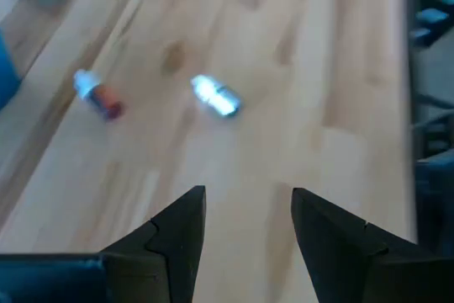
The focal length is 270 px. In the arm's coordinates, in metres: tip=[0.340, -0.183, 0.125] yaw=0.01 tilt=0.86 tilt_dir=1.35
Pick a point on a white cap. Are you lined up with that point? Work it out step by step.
White cap: at (86, 82)
Going straight down, the gripper lands at: (203, 245)
Error right in the image ~ -0.107 m
Error up in the image ~ 0.123 m
Image right, in the arm's axes = (cos(yaw), sin(yaw)) = (cos(0.01), sin(0.01)) = (1.000, 0.010)
Image up, in the arm's axes = (-sin(yaw), cos(yaw)) = (-0.010, 1.000)
Move = error right * image right + error up * image up = -0.107 * (1.000, 0.010) + 0.123 * (-0.010, 1.000) = (-0.108, 0.122) m
Goal = tip + move = (0.340, -0.183) + (-0.108, 0.122) = (0.232, -0.061) m
Distance to move = sqrt((-0.108)**2 + 0.122**2) = 0.163 m
Lined up (within 0.02 m)? 0.163 >= 0.02, so no
